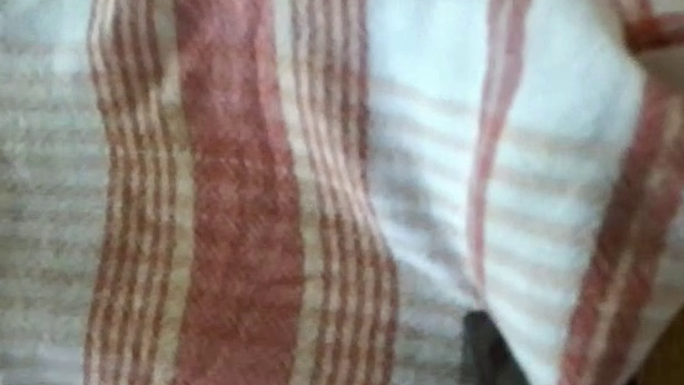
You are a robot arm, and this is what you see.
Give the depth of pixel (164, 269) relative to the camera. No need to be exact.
18cm.

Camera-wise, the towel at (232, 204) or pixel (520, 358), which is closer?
Pixel (520, 358).

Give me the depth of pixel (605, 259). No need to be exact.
12cm.

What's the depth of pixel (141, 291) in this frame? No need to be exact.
18cm.

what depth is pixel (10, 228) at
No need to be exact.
19cm.

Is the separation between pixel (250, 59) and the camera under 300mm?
Yes.

